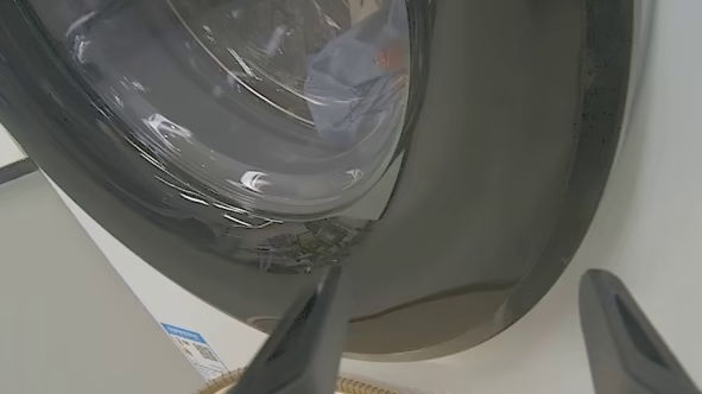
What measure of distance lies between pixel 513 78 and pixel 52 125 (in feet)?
1.031

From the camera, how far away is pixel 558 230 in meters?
0.227

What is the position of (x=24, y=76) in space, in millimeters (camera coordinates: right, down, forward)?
(-201, -76, 389)

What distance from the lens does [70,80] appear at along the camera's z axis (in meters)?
0.399

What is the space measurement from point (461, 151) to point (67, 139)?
281mm

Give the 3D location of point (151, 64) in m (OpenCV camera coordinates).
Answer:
(-0.132, -0.090, 0.410)

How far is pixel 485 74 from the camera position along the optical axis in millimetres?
206

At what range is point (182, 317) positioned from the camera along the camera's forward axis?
0.515 m

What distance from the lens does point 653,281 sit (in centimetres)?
28.4

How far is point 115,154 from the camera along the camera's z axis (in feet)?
1.318

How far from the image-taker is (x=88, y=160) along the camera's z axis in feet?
1.312

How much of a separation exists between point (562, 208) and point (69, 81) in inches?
12.88

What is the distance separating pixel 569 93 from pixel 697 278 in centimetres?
14.6

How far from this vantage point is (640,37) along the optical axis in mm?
212

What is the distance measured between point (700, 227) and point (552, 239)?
0.269 feet

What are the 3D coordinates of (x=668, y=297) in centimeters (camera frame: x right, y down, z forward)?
(16.7, 5.3, 28.5)

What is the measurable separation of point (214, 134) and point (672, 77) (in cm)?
28.7

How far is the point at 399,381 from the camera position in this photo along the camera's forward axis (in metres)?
0.441
